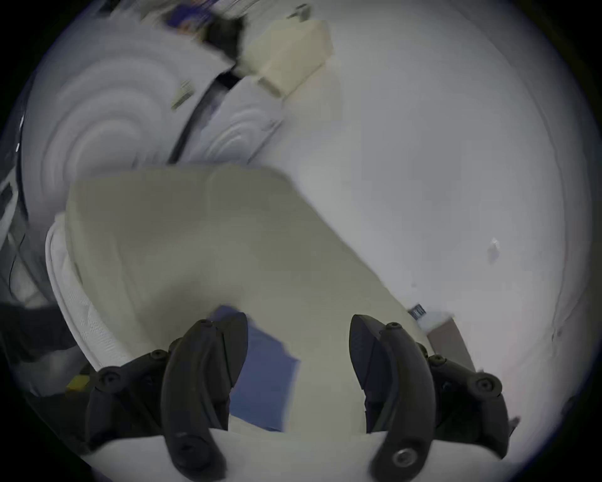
- point x=403, y=296 vs point x=407, y=216, which is further away
Reply in plain English.
- Of point x=403, y=296 and point x=407, y=216, the camera is farther from point x=403, y=296.
- Which is the closer of the two, point x=449, y=210 or point x=200, y=127? Reply in plain English.
- Checking point x=449, y=210 against point x=200, y=127, the one with less depth is point x=200, y=127.
- please estimate depth for point x=429, y=216
Reply in plain English.
- The camera sees point x=429, y=216 at a depth of 103.8 centimeters.
- I'd like to know the distance between point x=403, y=296 and point x=407, y=216. Reply in plain English.
- Straight-line distance, point x=403, y=296 to point x=407, y=216: 66.2 centimeters.
- How far is point x=307, y=94 from where the picture was taken? Reply in plain English.
- Point x=307, y=94 sits 95.3 centimeters from the camera.
- How far back from the lens is point x=315, y=139? Reply in plain English.
- The camera depth at point x=315, y=139 is 106.2 centimeters.
